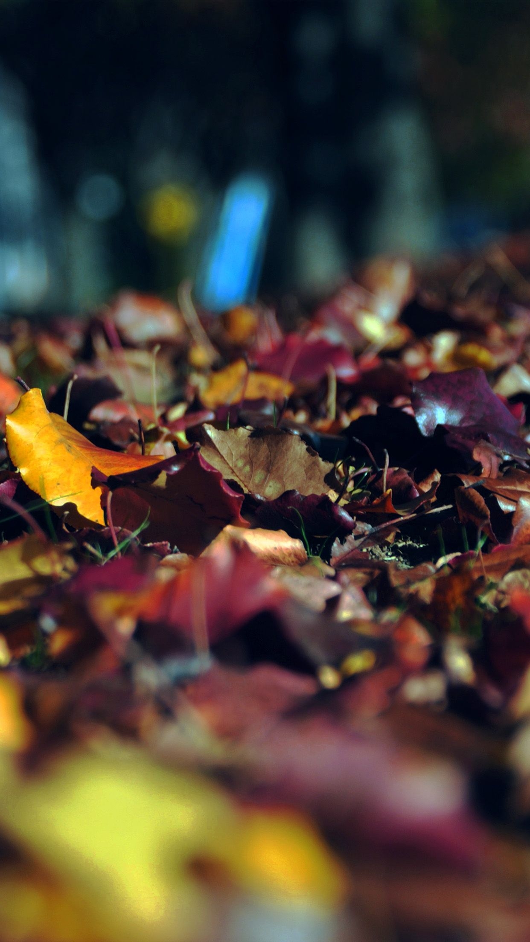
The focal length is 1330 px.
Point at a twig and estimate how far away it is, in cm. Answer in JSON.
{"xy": [111, 524], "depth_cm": 63.0}
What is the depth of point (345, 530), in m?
0.689
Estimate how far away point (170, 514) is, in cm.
66.9
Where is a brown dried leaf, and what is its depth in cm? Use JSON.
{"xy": [265, 460], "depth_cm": 69.4}
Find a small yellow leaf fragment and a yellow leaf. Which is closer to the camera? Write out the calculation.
Small yellow leaf fragment: pixel (241, 386), depth ≈ 84.7 cm
Yellow leaf: pixel (62, 459), depth ≈ 67.5 cm
Comparison: 67.5 < 84.7
Closer to the camera: yellow leaf
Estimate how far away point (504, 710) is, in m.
0.521
